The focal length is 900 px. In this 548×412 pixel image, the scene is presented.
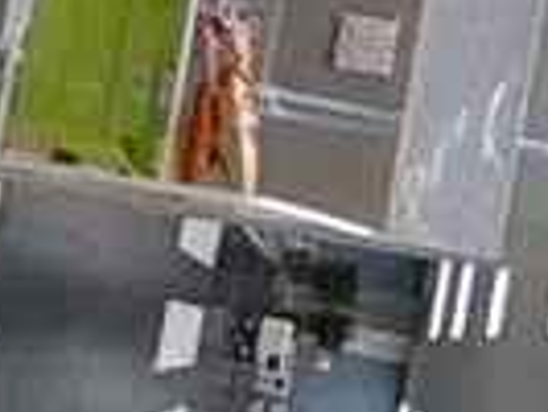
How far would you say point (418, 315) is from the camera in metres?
13.164

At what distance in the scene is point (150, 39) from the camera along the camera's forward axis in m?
1.464

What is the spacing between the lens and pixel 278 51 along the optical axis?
209.3 centimetres

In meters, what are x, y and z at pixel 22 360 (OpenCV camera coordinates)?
(-1.065, 0.654, 3.645)

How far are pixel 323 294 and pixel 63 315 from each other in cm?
933.7

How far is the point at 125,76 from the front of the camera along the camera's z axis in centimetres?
139.2

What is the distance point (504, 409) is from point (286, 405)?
5.460 meters

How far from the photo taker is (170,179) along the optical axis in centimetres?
137.4

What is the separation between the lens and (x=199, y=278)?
799.6 centimetres

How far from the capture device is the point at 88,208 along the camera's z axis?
4.253 m

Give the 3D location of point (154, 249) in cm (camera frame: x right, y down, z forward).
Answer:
(-80.2, 29.1, 587.6)

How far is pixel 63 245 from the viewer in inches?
157.56

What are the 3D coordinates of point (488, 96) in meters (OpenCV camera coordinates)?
(0.352, -0.180, 1.581)

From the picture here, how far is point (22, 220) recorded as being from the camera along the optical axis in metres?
3.406
